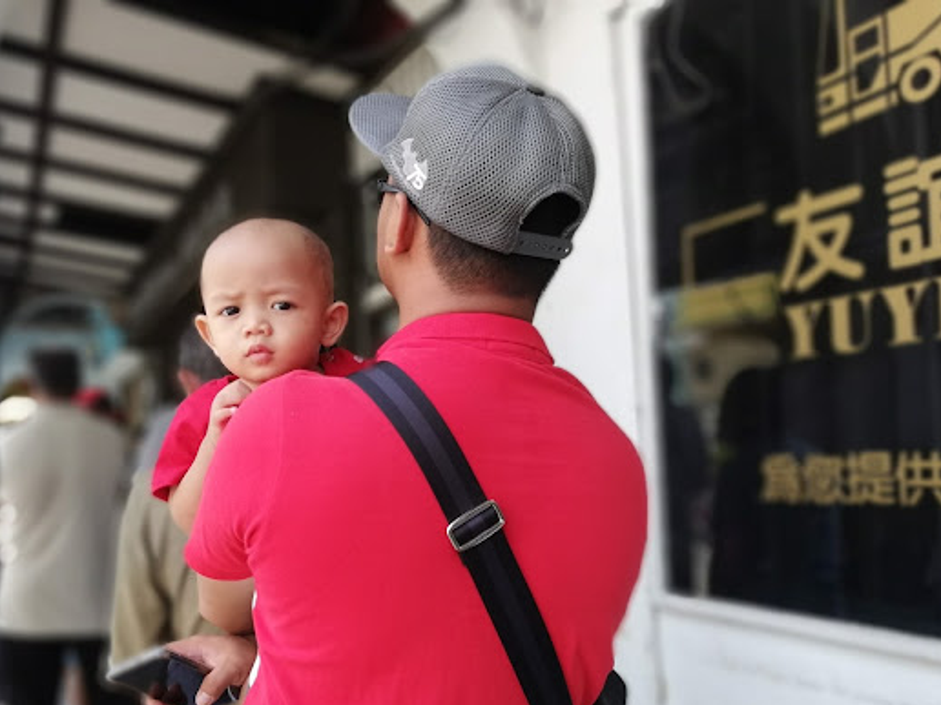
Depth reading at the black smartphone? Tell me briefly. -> Around 1.015 m.
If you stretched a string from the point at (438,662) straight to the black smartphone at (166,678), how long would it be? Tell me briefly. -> The distance is about 0.299 m.
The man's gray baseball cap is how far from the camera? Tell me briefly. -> The camera is 0.896 m from the man's gray baseball cap.
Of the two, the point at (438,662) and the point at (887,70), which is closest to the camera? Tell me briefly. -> Closer: the point at (438,662)
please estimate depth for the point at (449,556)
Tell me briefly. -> 0.857 m.
